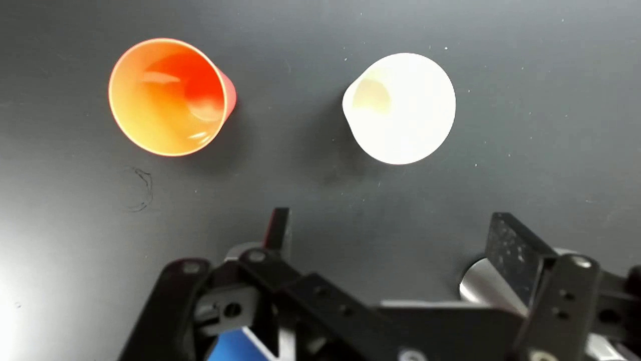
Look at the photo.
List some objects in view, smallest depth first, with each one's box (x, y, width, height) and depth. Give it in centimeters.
orange cup: [108, 39, 128, 117]; 38.6 cm
white cup: [343, 53, 113, 111]; 43.4 cm

